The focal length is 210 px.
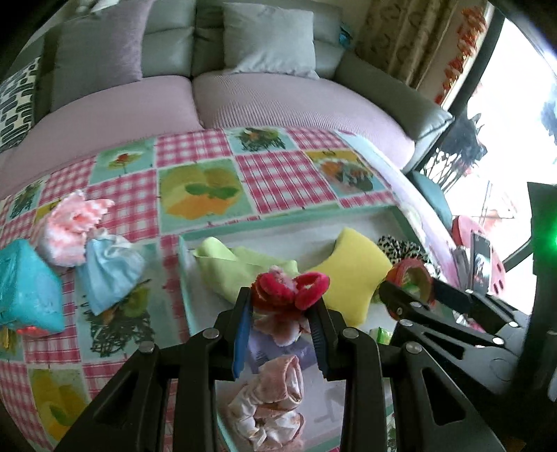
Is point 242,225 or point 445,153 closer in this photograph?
point 242,225

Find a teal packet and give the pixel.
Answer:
[24,284]

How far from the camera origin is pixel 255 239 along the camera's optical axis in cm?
23.6

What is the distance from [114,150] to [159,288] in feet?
0.93

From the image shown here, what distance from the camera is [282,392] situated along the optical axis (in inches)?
5.01

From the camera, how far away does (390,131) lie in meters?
0.62

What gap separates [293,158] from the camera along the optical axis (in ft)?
1.13

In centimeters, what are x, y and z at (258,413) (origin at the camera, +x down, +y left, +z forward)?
(13.8, 1.5, 12.8)

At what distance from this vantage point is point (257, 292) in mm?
107

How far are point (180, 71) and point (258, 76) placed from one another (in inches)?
13.66

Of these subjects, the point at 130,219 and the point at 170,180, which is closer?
the point at 130,219

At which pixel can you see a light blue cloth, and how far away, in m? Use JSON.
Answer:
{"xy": [107, 271], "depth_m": 0.160}

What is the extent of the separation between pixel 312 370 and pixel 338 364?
0.13 m

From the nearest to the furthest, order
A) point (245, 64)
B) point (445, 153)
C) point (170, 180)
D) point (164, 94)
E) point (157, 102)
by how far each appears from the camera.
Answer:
point (170, 180) < point (157, 102) < point (164, 94) < point (245, 64) < point (445, 153)

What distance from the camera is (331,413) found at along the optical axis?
5.94 inches

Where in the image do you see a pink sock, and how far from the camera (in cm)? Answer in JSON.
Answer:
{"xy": [274, 399], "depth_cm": 12.7}

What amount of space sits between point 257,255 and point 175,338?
0.378 feet

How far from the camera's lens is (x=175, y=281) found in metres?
0.20

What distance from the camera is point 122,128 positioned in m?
0.32

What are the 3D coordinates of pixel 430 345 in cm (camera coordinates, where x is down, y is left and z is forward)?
(4.7, -6.8, 6.9)

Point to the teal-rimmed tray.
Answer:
[278,217]
